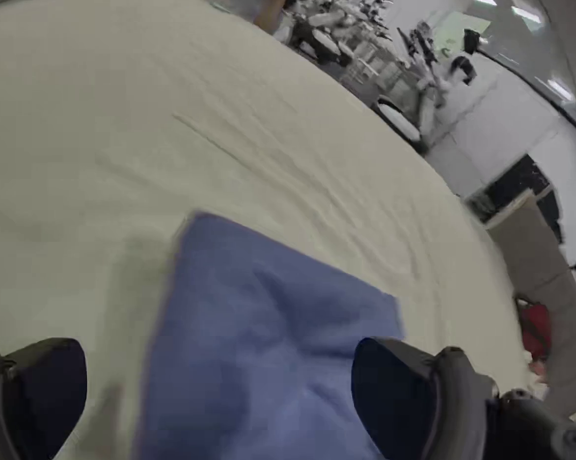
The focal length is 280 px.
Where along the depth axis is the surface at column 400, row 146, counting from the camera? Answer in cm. about 96.6 centimetres
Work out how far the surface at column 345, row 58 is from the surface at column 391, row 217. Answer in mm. about 3871 millimetres
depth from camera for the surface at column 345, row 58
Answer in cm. about 347.5 centimetres
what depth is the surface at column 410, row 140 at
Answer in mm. about 2475 millimetres
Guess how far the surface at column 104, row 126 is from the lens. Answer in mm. about 214 millimetres
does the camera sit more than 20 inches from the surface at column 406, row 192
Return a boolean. true
